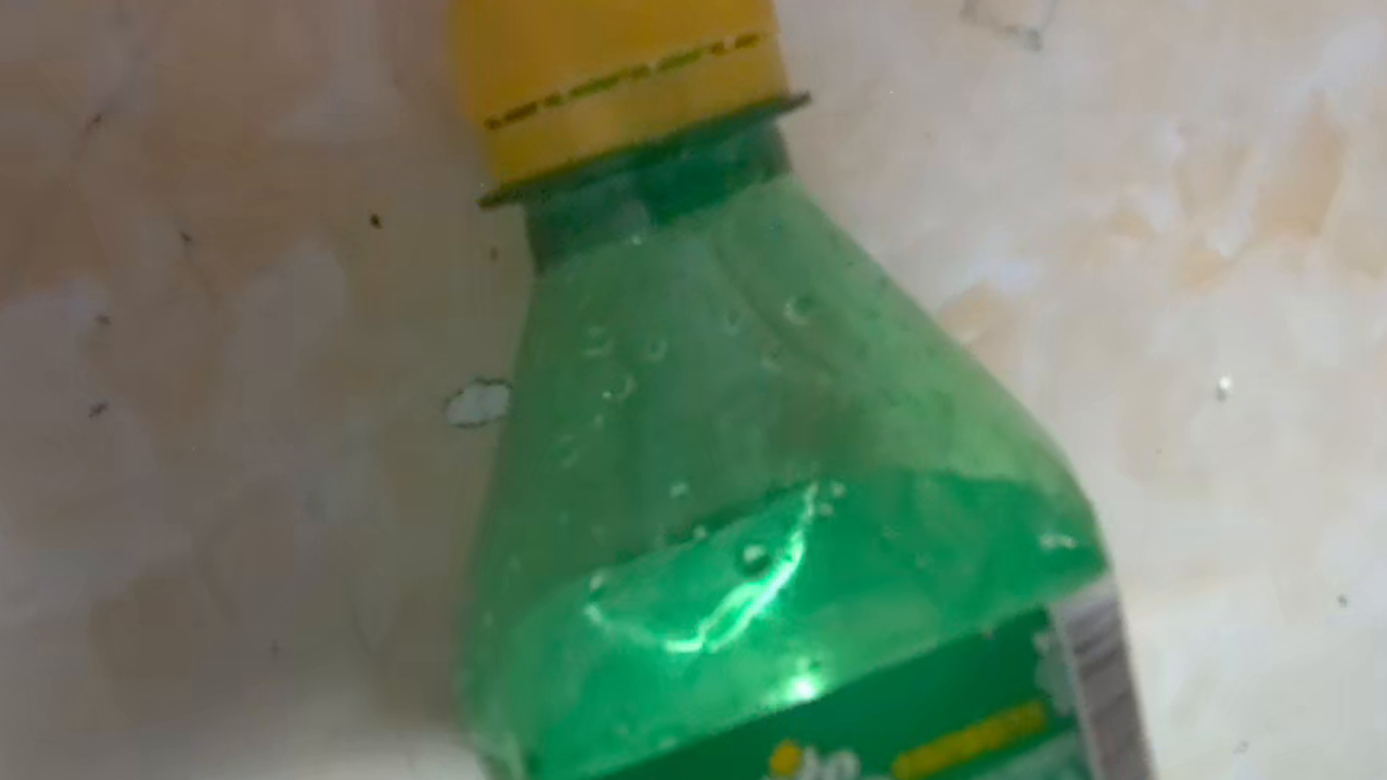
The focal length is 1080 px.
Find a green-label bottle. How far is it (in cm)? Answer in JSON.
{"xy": [796, 684], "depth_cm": 8.5}
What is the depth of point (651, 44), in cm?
8.9
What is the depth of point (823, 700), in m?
0.09
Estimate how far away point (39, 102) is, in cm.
10.0
